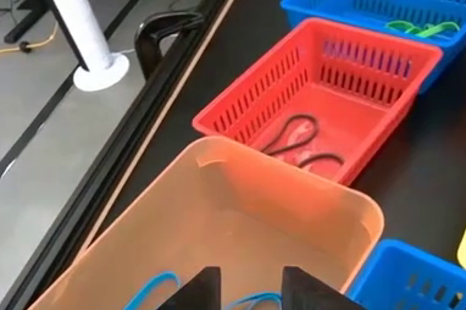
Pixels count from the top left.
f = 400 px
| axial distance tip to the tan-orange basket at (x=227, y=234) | 6 in |
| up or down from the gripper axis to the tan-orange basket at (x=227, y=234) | down |
